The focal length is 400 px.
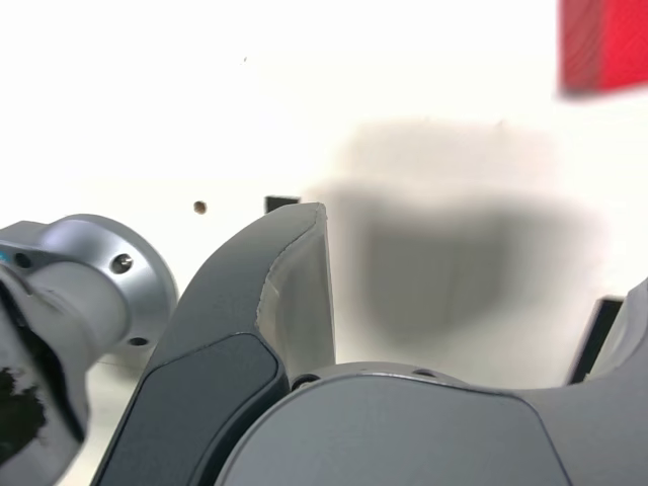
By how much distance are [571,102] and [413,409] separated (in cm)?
18.5

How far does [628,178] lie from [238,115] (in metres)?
0.20

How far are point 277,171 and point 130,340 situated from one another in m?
0.15

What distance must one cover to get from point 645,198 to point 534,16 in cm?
10.4

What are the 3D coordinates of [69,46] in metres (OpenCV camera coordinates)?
(-0.135, -0.106, 0.209)

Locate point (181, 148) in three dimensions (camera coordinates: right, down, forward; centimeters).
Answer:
(-7.9, -5.4, 22.2)

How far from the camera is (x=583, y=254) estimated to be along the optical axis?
20.9 centimetres

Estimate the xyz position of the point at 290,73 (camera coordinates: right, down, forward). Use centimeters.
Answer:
(-1.5, -8.5, 19.6)

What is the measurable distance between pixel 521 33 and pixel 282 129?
0.12m

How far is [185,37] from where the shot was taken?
7.77 inches

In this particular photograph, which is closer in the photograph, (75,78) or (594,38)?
(594,38)

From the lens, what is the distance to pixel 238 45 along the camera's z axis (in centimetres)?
19.5

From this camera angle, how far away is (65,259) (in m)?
0.24

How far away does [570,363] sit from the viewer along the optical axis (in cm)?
23.8

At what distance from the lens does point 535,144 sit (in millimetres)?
191

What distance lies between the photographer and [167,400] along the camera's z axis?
0.212 feet

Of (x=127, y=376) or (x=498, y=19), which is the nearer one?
(x=498, y=19)

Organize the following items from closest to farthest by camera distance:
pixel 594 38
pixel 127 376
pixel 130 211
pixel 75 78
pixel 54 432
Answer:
pixel 594 38 < pixel 54 432 < pixel 75 78 < pixel 130 211 < pixel 127 376

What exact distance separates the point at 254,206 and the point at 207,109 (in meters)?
0.06

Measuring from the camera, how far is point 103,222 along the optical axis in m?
0.25

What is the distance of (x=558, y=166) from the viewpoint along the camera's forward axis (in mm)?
193

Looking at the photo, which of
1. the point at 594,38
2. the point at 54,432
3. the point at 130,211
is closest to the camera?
the point at 594,38

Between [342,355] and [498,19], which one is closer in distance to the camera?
[498,19]
